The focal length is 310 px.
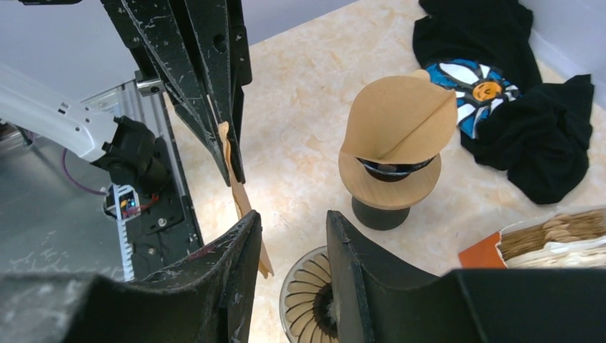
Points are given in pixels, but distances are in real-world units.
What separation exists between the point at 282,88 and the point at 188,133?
21.5 centimetres

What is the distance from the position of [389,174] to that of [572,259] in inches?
8.30

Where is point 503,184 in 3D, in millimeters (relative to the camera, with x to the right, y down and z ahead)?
(314, 17, 481)

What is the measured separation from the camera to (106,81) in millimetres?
705

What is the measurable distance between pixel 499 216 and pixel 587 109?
0.253 metres

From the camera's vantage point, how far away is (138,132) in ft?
1.575

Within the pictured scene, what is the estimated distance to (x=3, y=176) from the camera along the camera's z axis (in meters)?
0.644

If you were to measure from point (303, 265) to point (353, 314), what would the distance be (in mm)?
242

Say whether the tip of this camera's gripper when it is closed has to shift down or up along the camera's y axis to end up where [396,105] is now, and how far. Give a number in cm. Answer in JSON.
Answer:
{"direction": "up", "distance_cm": 9.2}

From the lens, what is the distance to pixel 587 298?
1.27 inches

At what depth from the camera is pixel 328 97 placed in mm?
619

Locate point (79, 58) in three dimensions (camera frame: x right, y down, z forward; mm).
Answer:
(-472, -242, 645)

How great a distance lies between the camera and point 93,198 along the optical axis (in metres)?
0.584

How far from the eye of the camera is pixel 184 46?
162 millimetres

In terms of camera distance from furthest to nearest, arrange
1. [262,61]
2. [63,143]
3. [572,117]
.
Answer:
1. [262,61]
2. [572,117]
3. [63,143]

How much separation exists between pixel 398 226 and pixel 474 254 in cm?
11.4

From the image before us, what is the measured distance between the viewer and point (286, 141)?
582 millimetres

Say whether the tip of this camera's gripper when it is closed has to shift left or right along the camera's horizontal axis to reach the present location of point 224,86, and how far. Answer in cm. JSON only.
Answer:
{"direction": "left", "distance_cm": 4.1}

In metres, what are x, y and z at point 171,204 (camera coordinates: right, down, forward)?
(-0.233, 0.055, 0.546)

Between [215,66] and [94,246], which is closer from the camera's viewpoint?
[215,66]

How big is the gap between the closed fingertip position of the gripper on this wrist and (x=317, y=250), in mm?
179

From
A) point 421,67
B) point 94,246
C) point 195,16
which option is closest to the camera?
point 195,16

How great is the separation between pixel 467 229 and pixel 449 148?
141 mm

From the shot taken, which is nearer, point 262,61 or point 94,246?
point 94,246

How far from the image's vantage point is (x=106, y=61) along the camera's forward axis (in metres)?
0.672

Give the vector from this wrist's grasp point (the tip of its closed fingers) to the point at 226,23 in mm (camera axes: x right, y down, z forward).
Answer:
(-37, -100, 15)

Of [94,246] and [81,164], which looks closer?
[94,246]
